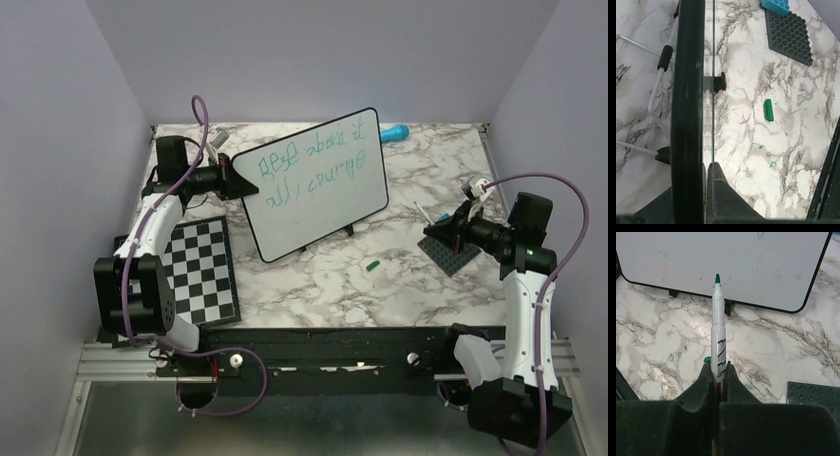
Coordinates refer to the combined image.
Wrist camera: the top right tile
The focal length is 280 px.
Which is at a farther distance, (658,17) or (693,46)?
(658,17)

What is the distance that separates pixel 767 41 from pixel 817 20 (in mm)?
252

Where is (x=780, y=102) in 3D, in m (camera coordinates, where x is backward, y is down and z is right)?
(-0.547, -0.017, 0.101)

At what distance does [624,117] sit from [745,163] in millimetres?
199

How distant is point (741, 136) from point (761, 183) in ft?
0.269

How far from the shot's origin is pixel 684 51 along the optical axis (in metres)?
0.071

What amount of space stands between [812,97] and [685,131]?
0.591m

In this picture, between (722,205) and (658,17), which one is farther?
(658,17)

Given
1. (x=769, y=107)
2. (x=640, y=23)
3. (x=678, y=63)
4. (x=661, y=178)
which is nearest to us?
(x=678, y=63)

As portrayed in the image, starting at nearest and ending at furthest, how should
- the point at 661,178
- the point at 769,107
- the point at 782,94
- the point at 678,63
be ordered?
the point at 678,63
the point at 661,178
the point at 769,107
the point at 782,94

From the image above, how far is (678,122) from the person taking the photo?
6.4 centimetres

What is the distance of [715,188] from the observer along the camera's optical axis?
10.4 centimetres

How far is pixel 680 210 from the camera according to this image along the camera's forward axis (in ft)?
0.219

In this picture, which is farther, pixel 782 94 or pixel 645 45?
pixel 782 94

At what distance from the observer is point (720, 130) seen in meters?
0.433

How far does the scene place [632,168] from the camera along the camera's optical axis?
1.081 ft

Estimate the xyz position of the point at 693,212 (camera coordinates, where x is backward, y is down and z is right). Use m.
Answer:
(-0.067, 0.025, -0.009)

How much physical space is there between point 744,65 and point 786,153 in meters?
0.177

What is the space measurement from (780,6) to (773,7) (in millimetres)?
16

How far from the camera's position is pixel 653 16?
1.425 feet

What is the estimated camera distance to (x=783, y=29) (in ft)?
2.061

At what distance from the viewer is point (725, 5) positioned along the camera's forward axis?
21.75 inches

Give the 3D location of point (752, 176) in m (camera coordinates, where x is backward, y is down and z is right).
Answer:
(-0.439, 0.102, 0.039)
